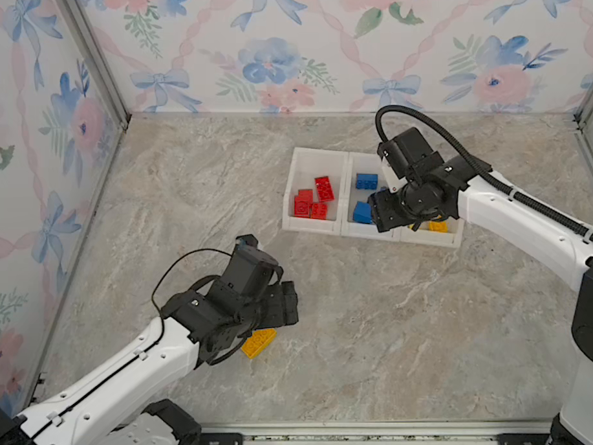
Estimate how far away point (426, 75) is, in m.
1.180
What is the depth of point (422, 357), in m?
0.859
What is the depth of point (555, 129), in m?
1.214
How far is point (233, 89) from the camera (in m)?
1.211
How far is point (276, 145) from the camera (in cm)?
117.9
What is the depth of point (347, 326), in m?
0.893
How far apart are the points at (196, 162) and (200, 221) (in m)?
0.170
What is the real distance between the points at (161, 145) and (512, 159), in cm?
84.4
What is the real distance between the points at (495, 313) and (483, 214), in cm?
39.8
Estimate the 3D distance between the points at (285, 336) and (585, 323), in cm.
53.0
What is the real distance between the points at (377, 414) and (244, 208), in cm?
48.7
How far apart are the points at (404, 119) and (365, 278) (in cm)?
45.9
